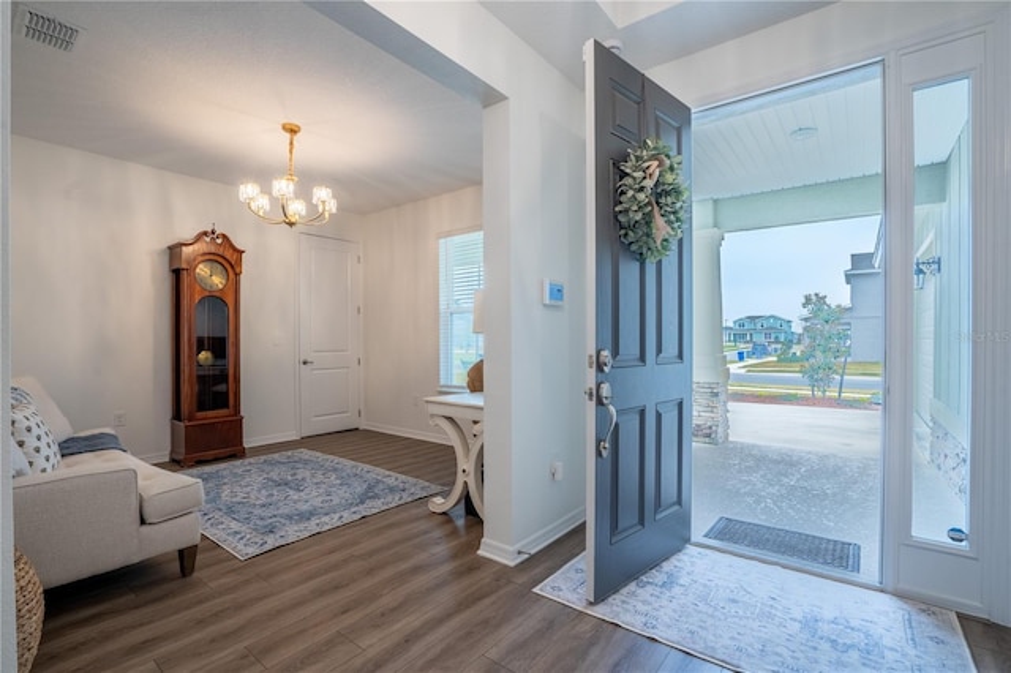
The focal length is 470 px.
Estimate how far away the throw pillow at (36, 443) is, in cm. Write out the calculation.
Opposite edges: (17, 406), (51, 472)
Actual span ≈ 36.1 cm
Span in pixels = √((51 - 17)² + (472 - 406)²) = 74 px
Depth = focal length · actual span / span in pixels = 470 · 36.1 / 74 = 229.3 cm
